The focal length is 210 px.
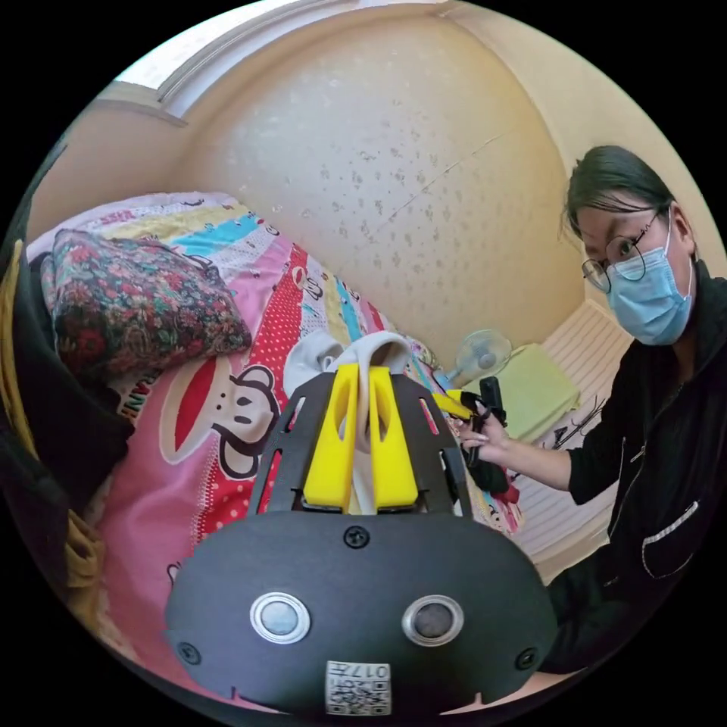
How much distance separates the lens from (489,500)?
854 millimetres

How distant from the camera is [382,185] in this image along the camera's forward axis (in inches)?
42.52

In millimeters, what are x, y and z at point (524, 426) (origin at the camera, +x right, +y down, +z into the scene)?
(1887, 661, 2083)

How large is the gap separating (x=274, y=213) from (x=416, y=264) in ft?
3.602

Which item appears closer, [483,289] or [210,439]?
[210,439]

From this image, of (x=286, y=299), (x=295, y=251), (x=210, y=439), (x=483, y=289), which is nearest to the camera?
(x=210, y=439)

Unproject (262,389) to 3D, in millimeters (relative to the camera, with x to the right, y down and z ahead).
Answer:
(-190, 34, 366)

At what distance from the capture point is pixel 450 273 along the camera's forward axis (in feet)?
5.386

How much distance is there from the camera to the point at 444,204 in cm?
122.7

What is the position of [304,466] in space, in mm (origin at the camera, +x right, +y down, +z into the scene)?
(-22, 34, 70)

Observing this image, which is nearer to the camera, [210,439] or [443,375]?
[210,439]

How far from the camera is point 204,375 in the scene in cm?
28.9

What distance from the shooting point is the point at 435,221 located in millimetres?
1319

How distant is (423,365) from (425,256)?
2.927ft

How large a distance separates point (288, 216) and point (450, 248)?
48.82 inches

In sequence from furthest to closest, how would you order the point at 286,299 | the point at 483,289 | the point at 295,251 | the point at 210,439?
1. the point at 483,289
2. the point at 295,251
3. the point at 286,299
4. the point at 210,439

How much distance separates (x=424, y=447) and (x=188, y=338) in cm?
32.8

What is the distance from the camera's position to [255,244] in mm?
789

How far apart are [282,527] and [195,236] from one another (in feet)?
2.752

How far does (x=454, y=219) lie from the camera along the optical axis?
4.336 ft

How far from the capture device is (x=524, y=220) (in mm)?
1321

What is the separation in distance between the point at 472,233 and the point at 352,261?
40.84 inches

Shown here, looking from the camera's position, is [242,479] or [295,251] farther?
[295,251]
